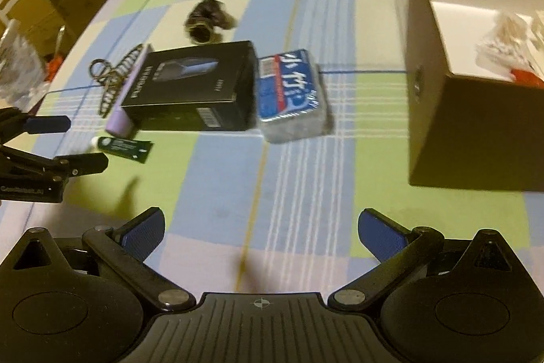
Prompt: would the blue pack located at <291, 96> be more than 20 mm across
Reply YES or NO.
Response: YES

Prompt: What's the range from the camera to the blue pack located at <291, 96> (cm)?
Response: 24.1 cm

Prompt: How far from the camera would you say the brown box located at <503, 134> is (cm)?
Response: 12.4 cm

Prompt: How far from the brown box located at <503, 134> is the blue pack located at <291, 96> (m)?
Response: 0.162 m

